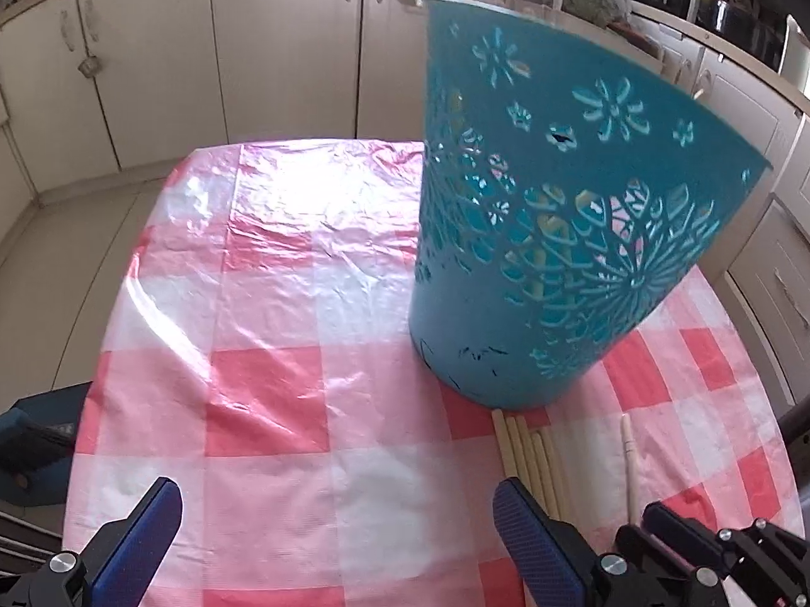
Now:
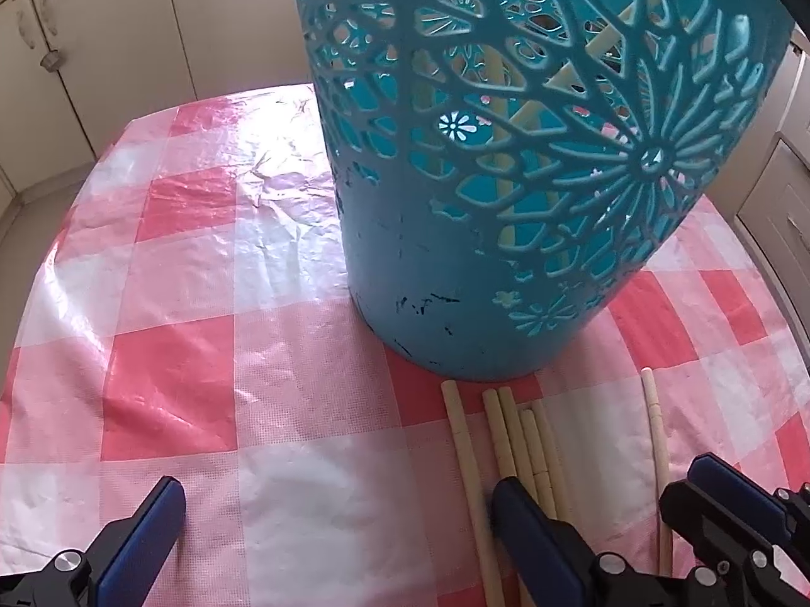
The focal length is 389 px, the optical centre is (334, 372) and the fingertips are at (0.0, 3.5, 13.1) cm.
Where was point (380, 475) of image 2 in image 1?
[437, 474]
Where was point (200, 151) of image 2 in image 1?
[272, 195]
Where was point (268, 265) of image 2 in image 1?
[345, 308]
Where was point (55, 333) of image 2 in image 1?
[148, 342]
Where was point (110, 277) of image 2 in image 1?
[200, 300]
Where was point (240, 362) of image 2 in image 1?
[328, 384]
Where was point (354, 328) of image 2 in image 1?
[415, 364]
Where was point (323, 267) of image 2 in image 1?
[389, 314]
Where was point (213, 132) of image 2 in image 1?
[280, 177]
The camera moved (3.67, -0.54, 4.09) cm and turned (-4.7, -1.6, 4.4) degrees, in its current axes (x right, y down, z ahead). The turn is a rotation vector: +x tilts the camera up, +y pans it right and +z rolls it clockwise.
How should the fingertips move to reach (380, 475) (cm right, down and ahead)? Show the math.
Same point in image 1: (437, 474)
Lens distortion: too large to triangulate
Depth by eye ≈ 11.8 cm
Right of the camera = (x − centre x) × depth / focal length = (380 − 334) × 11.8 / 389 = 1.4 cm
Down from the camera = (y − centre y) × depth / focal length = (475 − 372) × 11.8 / 389 = 3.1 cm
From the fingertips = (right, down, depth) − fingertips = (1.4, 3.1, 11.8) − (0.0, 3.5, 13.1) = (1.4, -0.4, -1.3) cm
If I closed now, would that point be between the fingertips? yes
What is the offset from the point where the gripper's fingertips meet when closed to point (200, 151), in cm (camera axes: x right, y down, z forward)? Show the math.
Same point in image 1: (272, 195)
Lens distortion: too large to triangulate
Depth by eye ≈ 20.7 cm
Right of the camera ≈ -8.5 cm
Down from the camera ≈ -14.0 cm
From the fingertips = (right, down, depth) − fingertips = (-8.5, -14.0, 20.7) − (0.0, 3.5, 13.1) = (-8.5, -17.5, 7.6) cm
If I closed now, would that point be between the fingertips? no
